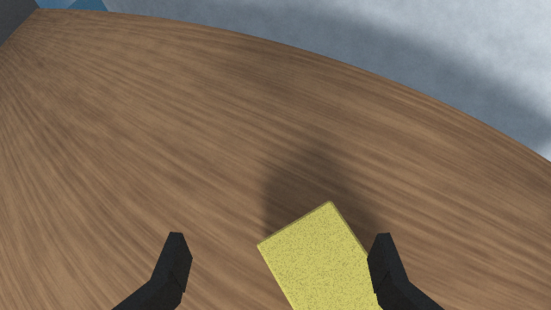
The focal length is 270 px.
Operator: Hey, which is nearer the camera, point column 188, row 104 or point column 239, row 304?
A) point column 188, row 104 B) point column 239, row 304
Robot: B)
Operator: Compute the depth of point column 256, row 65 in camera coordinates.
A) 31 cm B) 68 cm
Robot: A)
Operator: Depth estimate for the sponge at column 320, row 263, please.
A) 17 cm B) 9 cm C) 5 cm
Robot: A)
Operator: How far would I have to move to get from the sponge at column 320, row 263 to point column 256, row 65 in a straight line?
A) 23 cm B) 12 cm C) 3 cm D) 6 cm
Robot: A)
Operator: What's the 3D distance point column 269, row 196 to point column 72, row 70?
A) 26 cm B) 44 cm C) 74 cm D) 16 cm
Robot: B)
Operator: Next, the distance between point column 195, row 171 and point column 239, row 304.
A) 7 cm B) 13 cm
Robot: B)
